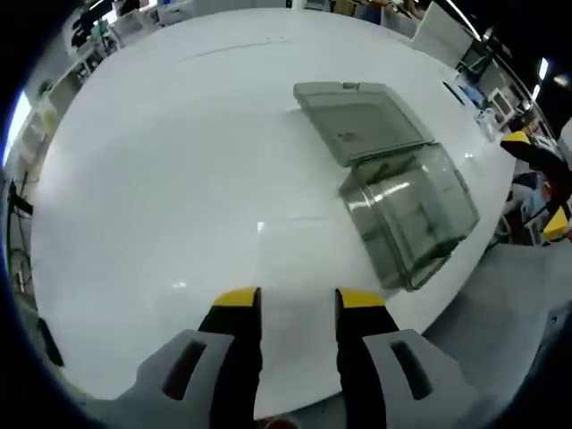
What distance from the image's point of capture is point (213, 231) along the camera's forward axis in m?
0.157

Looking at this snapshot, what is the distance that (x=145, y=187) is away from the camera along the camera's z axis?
160mm

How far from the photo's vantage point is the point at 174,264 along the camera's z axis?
0.141m

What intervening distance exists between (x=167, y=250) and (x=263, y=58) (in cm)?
34.6

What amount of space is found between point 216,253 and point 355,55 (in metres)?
0.496

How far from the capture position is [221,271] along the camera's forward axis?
0.147 meters

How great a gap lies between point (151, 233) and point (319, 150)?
0.198 meters

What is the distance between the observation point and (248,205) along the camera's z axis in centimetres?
17.1

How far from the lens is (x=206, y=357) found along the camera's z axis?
0.141 ft

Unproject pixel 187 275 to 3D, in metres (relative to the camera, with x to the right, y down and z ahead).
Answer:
(-0.094, 0.059, 0.140)

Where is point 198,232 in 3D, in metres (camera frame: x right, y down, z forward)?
(-0.086, 0.022, 0.155)

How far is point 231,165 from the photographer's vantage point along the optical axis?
0.598 ft

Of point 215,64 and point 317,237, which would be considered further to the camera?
point 215,64

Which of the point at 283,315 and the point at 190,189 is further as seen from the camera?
the point at 190,189

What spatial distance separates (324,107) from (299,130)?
1.60 inches

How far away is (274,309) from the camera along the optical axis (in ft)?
0.465

